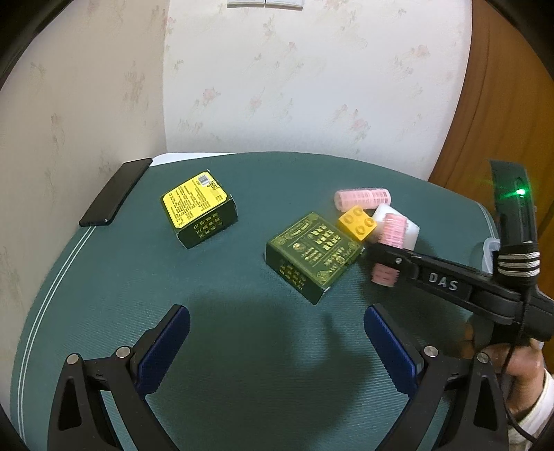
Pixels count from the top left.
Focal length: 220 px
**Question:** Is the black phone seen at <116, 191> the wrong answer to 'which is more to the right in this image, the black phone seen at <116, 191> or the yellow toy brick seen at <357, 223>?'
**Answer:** Yes

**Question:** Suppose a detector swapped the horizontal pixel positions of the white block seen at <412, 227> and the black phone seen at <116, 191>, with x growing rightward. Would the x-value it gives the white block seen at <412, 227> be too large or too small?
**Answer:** Too small

